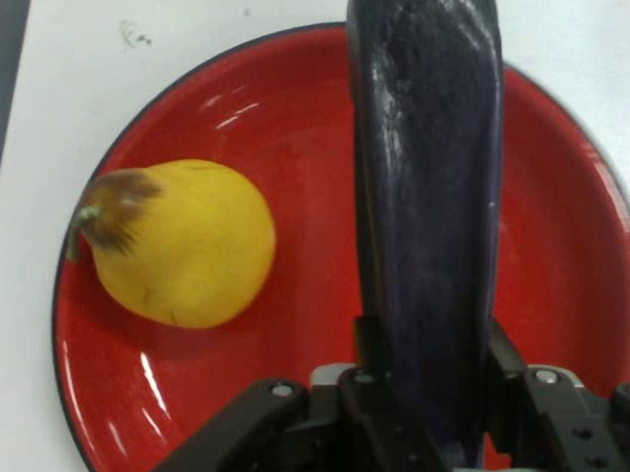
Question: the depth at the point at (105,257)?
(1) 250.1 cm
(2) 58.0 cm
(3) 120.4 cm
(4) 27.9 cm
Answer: 4

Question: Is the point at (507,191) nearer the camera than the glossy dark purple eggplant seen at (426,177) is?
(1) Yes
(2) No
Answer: 2

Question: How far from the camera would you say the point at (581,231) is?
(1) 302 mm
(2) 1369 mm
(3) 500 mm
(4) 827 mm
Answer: 1

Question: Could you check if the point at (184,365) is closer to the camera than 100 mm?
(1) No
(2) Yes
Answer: 1

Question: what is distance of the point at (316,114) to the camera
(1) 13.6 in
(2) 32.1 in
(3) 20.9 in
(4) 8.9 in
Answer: 1

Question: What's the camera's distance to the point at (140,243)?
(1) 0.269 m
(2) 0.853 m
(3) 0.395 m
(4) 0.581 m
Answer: 1

